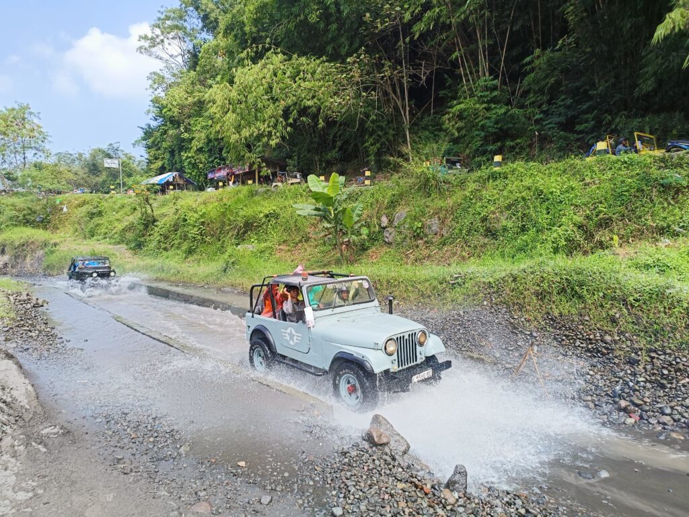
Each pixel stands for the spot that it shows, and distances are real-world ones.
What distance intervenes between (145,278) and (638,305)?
2269cm

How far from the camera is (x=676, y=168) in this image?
372 inches

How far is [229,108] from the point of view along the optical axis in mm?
20156

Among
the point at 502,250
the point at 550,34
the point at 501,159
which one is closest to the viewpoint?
the point at 502,250

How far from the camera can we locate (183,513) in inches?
144

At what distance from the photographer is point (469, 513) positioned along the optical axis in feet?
11.9

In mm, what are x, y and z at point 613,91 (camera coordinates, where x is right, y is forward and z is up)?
(9314, 13844, 5794)

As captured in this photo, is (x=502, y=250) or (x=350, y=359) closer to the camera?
(x=350, y=359)

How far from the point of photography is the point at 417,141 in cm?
2075

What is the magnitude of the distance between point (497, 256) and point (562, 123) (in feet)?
25.6

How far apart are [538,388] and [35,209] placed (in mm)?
49584

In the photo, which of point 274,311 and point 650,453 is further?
point 274,311

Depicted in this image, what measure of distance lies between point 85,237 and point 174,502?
38964 mm

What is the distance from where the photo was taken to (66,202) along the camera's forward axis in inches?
1679

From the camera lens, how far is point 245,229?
21938 mm

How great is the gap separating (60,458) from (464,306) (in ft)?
24.4

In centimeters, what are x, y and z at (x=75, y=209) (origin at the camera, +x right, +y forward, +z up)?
(-2756, 4097, 500)

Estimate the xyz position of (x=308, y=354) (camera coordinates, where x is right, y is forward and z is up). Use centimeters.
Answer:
(-55, 614, -147)

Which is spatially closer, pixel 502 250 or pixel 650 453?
pixel 650 453

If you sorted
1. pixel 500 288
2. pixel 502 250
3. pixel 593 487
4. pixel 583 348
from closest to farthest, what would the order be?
pixel 593 487 < pixel 583 348 < pixel 500 288 < pixel 502 250

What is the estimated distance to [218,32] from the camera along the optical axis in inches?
1110

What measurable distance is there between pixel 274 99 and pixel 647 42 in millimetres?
15014

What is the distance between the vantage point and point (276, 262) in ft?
57.1
